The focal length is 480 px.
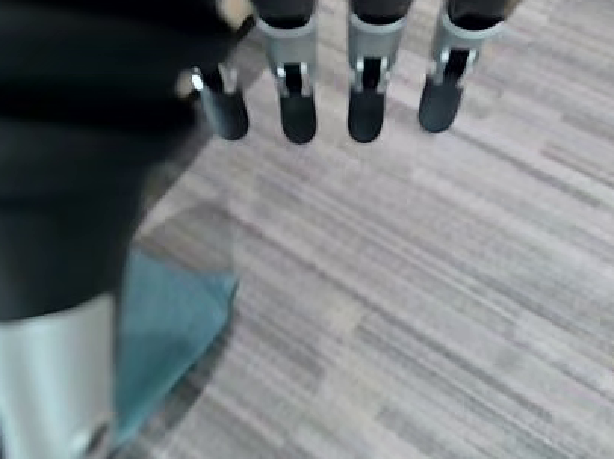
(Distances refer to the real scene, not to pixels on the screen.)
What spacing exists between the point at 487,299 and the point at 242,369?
321 mm

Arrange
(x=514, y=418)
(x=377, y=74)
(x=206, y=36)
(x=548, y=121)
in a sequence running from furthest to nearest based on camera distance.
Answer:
(x=548, y=121) → (x=514, y=418) → (x=377, y=74) → (x=206, y=36)

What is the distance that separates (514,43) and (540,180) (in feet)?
0.761

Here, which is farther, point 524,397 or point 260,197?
point 260,197

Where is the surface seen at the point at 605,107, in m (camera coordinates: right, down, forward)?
(0.421, -0.172, 0.647)

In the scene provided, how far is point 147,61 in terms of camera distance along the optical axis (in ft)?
0.201

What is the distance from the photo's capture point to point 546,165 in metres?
0.632

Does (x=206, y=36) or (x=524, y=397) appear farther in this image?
(x=524, y=397)

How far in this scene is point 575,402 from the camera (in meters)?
0.538

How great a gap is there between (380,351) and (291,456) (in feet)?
0.530

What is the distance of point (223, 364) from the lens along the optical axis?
0.622 meters

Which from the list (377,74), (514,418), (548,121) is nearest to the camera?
(377,74)

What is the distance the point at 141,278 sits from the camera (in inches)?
24.85

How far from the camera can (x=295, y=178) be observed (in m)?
0.689

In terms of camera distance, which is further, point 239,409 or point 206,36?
point 239,409

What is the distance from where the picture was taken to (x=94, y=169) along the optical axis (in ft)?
0.215

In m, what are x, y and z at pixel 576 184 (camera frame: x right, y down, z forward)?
(0.360, -0.060, 0.617)

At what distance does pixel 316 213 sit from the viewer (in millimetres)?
666

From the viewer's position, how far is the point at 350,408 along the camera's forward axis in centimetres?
57.7

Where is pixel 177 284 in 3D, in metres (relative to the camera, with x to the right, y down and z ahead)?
(-0.168, 0.072, 0.639)

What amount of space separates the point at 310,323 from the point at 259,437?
0.479 ft

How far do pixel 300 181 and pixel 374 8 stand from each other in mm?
566

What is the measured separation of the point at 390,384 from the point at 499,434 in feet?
0.435
